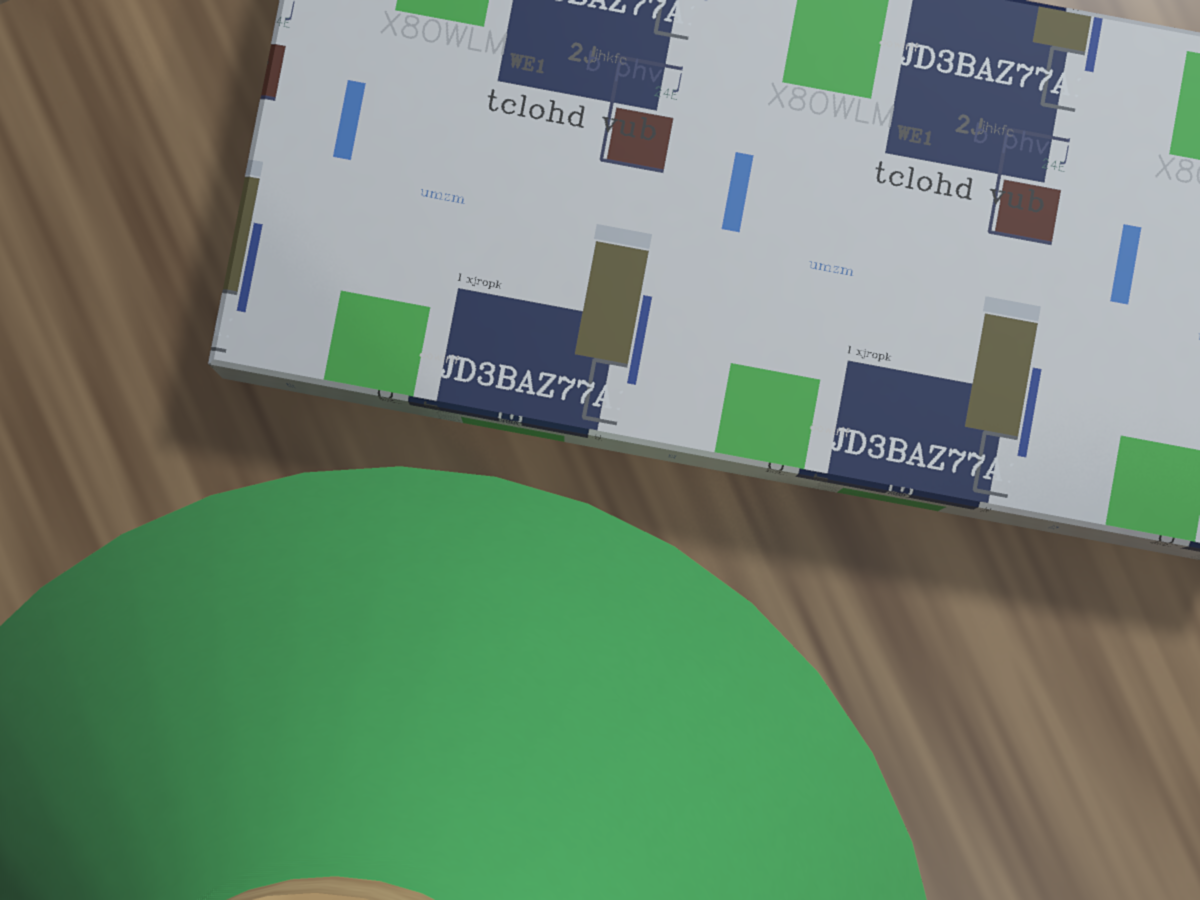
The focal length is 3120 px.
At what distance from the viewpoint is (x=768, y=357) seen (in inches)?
18.20

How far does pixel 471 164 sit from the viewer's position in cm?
46.4

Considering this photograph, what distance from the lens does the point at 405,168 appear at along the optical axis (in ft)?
1.521

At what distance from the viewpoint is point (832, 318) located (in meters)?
0.463

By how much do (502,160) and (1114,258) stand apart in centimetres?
9.2

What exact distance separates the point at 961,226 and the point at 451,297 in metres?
0.076

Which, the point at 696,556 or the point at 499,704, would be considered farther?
the point at 696,556

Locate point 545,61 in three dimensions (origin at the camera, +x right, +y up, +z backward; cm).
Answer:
(-0.8, 5.8, -46.5)

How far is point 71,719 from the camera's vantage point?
0.741 ft

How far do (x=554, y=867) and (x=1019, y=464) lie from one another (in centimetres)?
26.9

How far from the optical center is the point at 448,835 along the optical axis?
0.199m

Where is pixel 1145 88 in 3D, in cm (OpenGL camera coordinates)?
(8.1, 5.4, -46.6)

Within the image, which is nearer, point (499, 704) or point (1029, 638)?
point (499, 704)

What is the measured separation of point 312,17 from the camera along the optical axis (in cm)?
46.5

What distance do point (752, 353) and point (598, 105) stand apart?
44mm

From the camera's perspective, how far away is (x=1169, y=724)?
1.578 ft

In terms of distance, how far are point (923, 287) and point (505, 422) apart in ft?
0.214

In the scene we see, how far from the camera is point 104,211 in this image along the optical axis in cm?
48.5

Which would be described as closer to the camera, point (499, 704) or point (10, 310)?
point (499, 704)

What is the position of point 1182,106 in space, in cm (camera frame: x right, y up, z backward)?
(8.7, 5.1, -46.6)

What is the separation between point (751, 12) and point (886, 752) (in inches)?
4.51
